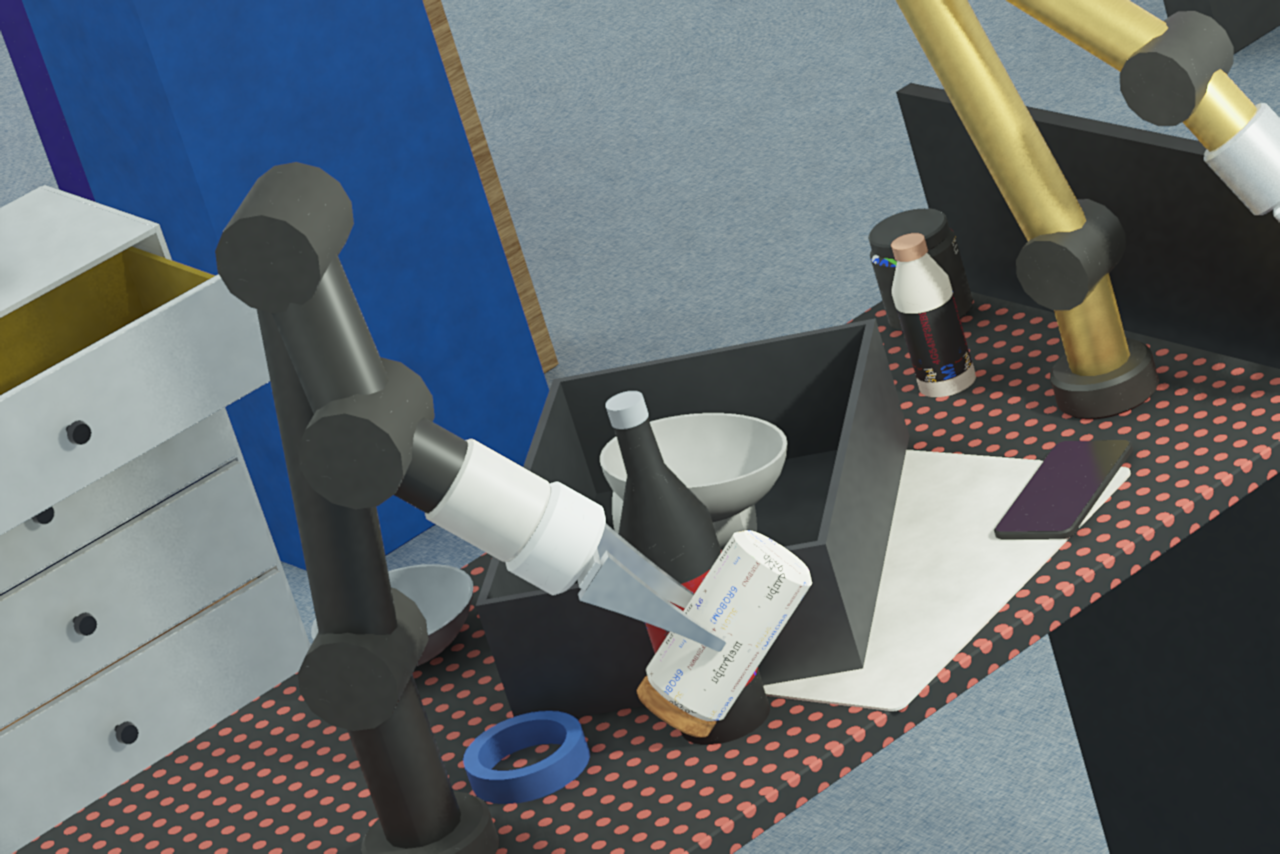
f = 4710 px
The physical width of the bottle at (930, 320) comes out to 5 cm.
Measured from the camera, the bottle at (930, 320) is 422 cm away.
